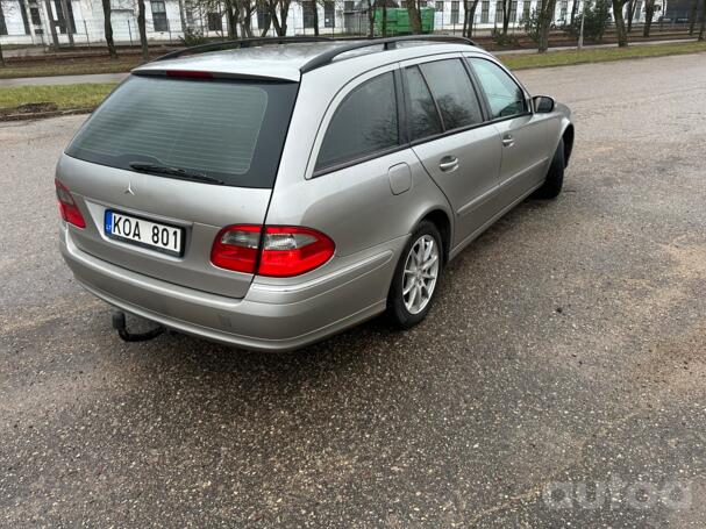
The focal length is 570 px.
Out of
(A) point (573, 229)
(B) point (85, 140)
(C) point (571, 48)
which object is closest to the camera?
(B) point (85, 140)

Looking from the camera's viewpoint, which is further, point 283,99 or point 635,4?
point 635,4

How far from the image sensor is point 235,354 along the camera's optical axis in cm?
327

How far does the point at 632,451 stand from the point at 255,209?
195cm

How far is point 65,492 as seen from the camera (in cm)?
232

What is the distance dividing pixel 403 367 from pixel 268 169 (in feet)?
4.40

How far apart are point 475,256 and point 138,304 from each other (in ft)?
8.94

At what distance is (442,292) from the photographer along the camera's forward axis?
4.02 meters

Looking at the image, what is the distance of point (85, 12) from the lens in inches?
1923

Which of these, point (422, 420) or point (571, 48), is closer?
point (422, 420)

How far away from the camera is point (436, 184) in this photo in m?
3.39

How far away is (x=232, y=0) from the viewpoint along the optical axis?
27014 mm

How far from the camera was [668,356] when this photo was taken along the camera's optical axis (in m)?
3.26

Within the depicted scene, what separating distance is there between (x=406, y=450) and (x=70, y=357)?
77.9 inches

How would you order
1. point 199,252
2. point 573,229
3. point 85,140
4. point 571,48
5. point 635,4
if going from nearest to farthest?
1. point 199,252
2. point 85,140
3. point 573,229
4. point 571,48
5. point 635,4

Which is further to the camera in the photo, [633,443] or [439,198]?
[439,198]

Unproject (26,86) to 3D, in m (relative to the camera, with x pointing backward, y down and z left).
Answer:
(-16.36, -5.13, 9.42)

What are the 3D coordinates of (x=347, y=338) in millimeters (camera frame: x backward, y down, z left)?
(-3430, 444, 35)

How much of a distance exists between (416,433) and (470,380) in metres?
0.52

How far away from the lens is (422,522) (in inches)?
86.3

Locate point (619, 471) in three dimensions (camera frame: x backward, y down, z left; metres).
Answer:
(-2.44, 0.87, -1.12)

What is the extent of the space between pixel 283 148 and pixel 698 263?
11.5 feet

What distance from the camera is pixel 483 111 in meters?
4.10
